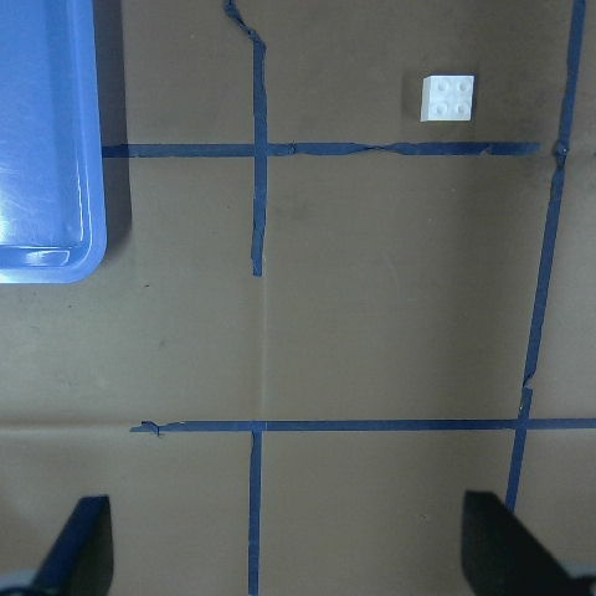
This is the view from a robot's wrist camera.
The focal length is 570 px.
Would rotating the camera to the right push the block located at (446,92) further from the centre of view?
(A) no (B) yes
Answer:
(A)
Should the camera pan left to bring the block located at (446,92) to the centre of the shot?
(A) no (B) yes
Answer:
(A)
